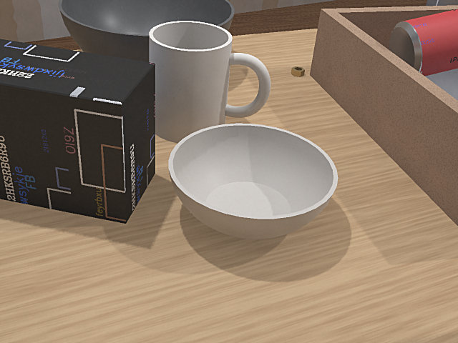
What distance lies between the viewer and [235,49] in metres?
0.658

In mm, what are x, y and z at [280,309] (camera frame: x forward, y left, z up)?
(326, -31, -82)

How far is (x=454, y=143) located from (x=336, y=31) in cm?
19.8

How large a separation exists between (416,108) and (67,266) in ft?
0.951

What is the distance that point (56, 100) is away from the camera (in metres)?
0.334

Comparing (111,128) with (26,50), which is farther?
(26,50)

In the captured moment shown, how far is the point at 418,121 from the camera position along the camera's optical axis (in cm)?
43.5

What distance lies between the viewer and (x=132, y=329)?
305 millimetres

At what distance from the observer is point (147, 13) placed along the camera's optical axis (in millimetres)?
642

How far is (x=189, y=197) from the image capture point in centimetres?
34.2

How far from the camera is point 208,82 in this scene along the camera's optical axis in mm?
444

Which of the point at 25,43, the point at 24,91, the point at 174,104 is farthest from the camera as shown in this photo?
the point at 174,104

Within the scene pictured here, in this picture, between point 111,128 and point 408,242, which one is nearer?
point 111,128

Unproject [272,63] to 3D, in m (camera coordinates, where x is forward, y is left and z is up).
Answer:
(0.631, -0.050, 0.124)

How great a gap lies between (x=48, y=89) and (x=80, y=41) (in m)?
0.207

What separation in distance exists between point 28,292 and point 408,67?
0.339 meters

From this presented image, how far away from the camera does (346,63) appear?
1.751 ft
